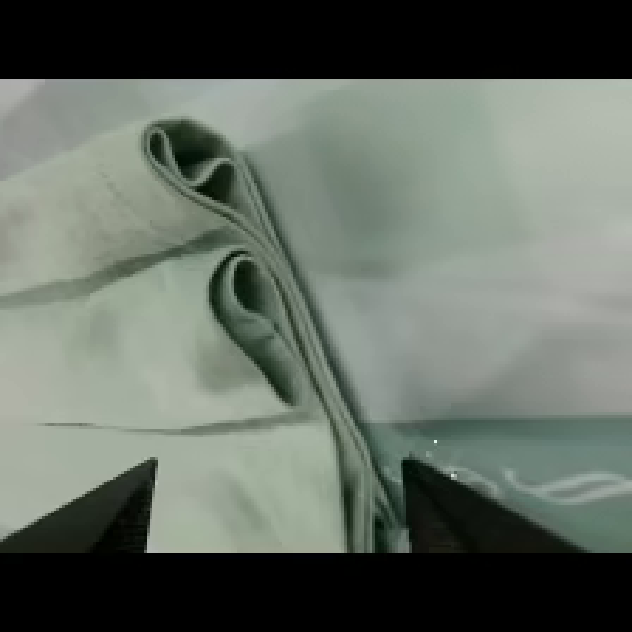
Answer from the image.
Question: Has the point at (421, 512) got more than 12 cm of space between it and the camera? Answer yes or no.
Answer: yes

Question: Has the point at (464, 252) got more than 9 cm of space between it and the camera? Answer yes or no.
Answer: yes

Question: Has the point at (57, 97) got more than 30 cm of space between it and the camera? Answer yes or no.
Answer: no

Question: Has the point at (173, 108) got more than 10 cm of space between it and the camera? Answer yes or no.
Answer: yes

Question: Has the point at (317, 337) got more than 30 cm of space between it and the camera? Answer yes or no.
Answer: no

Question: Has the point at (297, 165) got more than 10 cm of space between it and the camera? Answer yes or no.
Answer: yes

